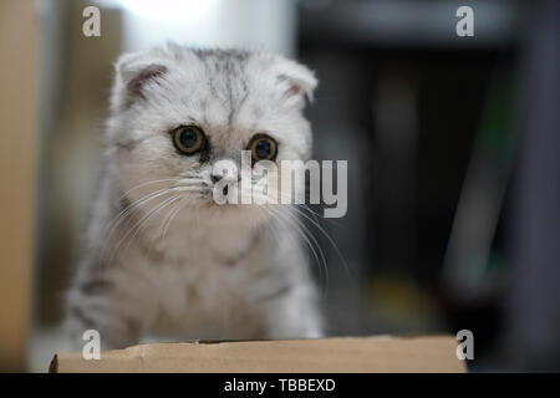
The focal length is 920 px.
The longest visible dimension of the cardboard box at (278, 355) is 16.2 cm.
